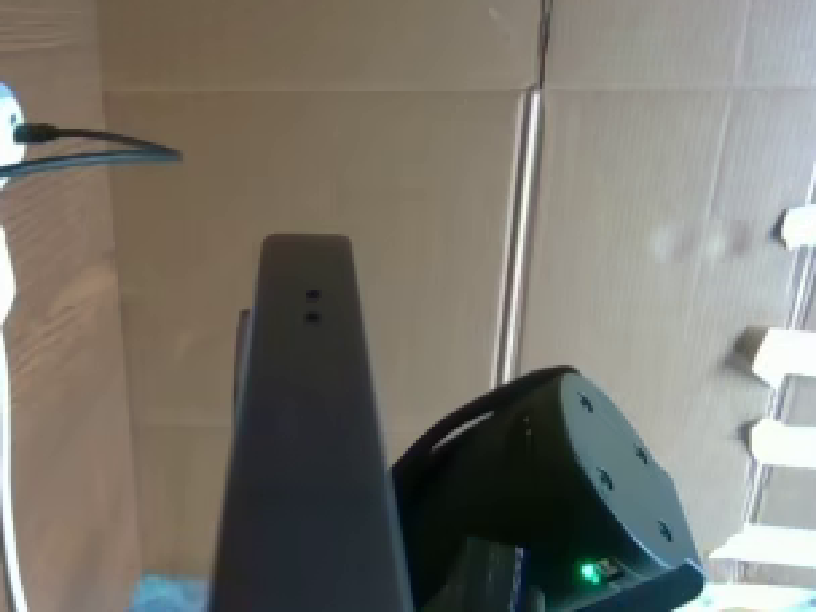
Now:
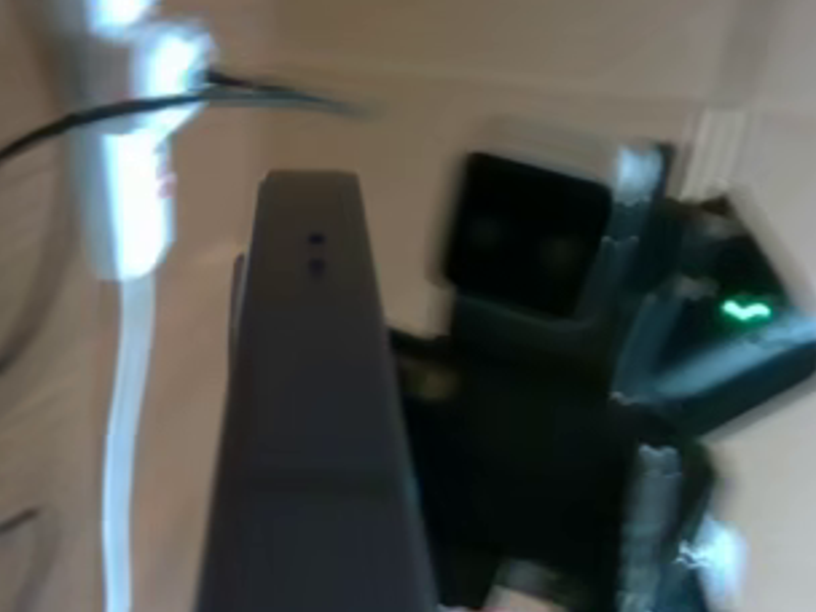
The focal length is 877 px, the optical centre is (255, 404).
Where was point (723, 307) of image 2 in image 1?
moved
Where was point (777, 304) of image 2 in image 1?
moved
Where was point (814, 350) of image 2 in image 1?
moved
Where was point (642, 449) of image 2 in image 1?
moved
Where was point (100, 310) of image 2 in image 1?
out of view
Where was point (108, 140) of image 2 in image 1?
out of view
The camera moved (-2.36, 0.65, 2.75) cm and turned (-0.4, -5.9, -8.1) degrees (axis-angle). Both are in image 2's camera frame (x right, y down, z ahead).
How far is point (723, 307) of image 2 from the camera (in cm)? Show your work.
In image 1: it moved, so can't triangulate
Depth: about 27.3 cm
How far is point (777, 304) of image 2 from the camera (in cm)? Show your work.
In image 1: it moved, so can't triangulate
Depth: about 27.4 cm
